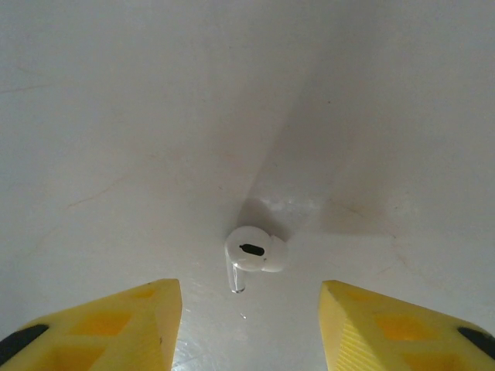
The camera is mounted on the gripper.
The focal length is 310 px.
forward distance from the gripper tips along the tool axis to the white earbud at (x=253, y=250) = 0.5 in
